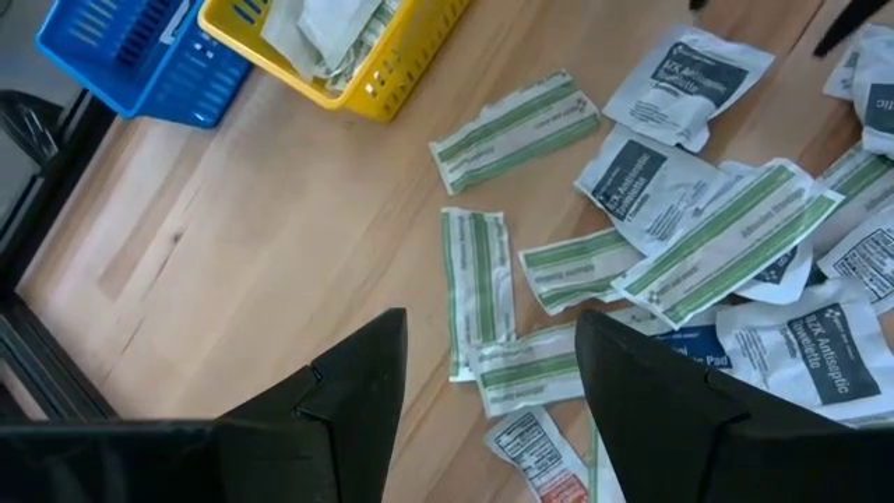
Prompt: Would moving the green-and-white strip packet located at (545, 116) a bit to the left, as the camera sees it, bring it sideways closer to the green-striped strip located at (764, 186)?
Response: no

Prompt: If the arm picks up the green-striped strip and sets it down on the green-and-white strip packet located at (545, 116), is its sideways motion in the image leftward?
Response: yes

